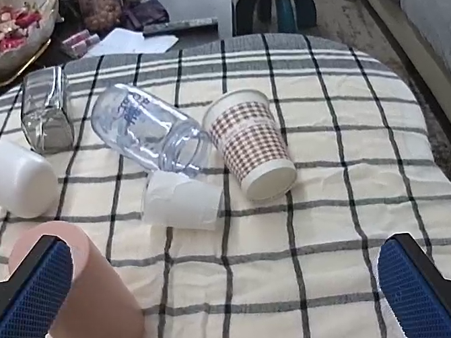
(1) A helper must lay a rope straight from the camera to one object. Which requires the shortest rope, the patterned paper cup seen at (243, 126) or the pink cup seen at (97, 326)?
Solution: The pink cup
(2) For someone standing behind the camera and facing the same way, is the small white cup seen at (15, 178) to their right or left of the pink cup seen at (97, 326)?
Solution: Left
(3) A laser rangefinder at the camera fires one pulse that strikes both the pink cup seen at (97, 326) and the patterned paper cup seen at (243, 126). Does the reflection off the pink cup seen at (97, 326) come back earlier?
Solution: Yes
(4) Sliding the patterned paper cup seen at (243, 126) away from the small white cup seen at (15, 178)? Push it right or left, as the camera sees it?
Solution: Right
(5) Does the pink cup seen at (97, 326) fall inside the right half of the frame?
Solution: No
